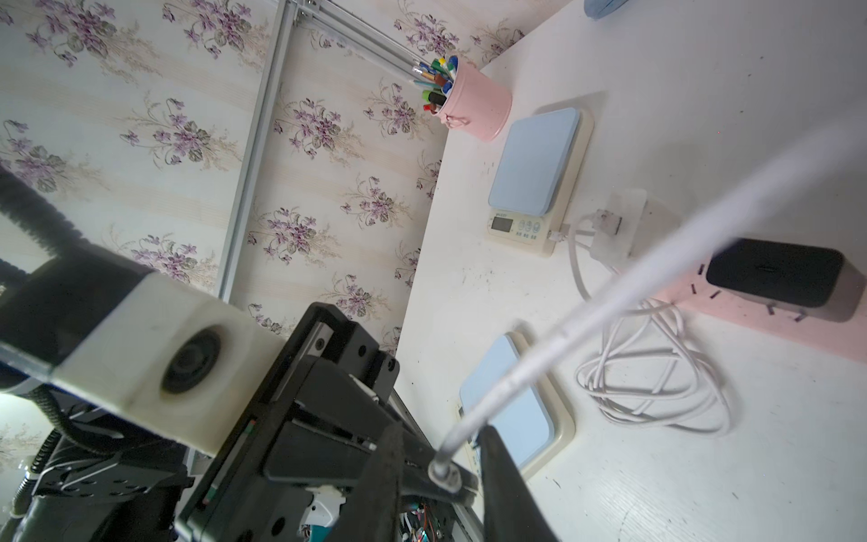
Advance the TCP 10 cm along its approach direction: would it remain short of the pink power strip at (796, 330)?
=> No
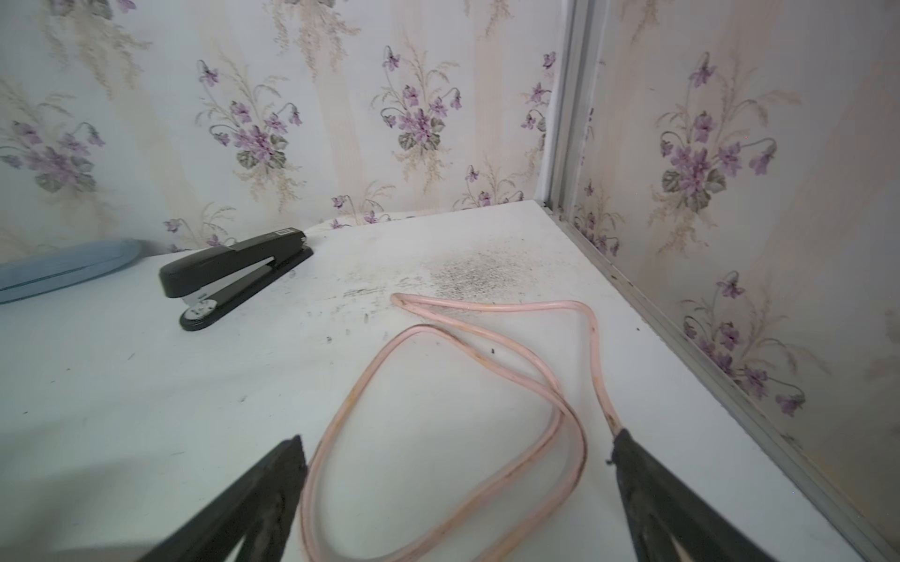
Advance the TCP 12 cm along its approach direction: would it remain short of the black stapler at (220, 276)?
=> Yes
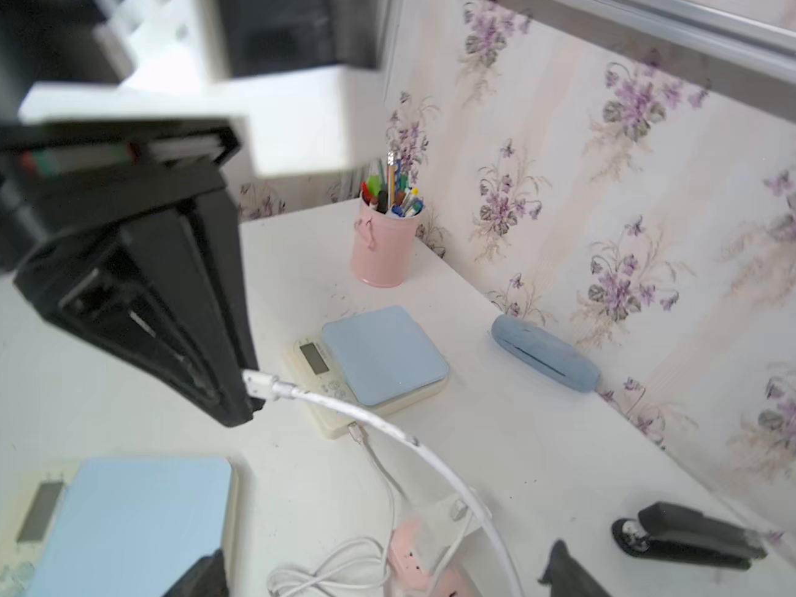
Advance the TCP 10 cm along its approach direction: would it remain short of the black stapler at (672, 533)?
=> Yes
